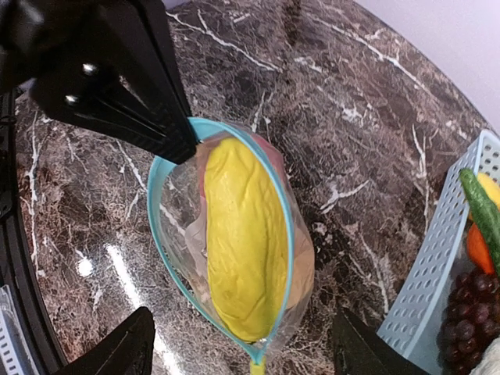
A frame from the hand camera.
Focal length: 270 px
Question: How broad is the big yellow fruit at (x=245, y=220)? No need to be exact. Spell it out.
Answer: thirty-nine millimetres

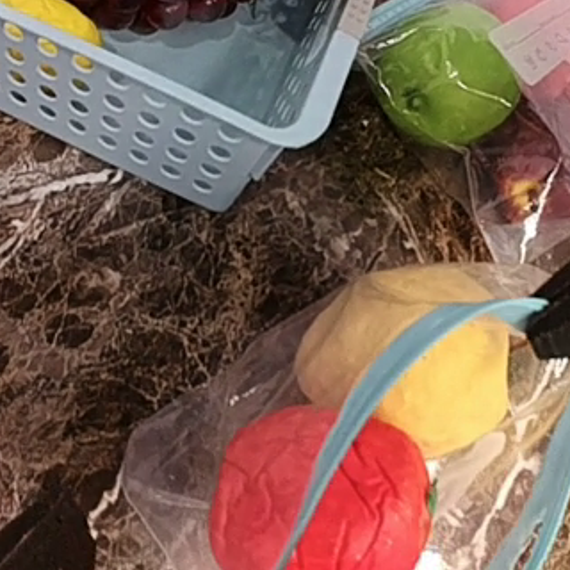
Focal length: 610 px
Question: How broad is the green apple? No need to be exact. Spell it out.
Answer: sixty-five millimetres

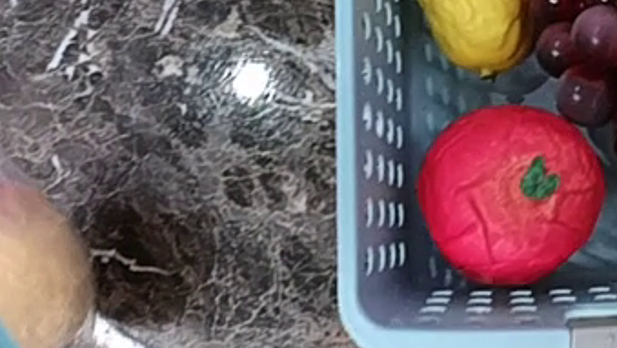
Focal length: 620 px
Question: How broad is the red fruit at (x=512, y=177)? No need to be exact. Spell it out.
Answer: fifty-six millimetres

